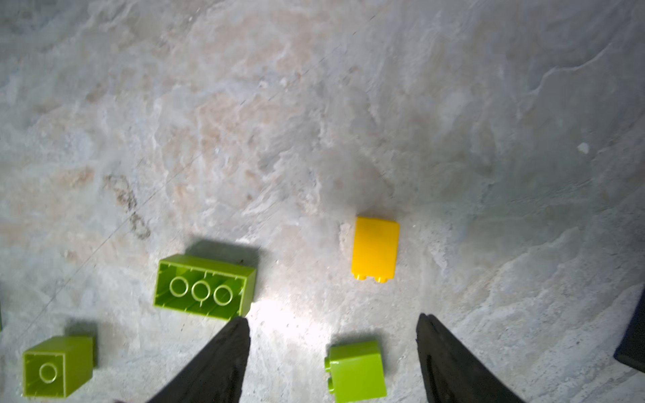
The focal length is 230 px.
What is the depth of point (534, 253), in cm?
17.7
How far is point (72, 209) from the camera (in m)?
0.18
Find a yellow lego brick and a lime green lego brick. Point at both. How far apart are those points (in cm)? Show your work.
Yellow lego brick: pixel (377, 232), depth ~ 16.6 cm
Lime green lego brick: pixel (205, 287), depth ~ 16.2 cm
Difference in the image plane ~ 13.0 cm
Depth difference = 16.6 - 16.2 = 0.4 cm
Straight-line distance = sqrt(difference in the image plane**2 + depth difference**2) = sqrt(13.0**2 + 0.4**2) = 13.0 cm
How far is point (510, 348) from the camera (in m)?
0.18
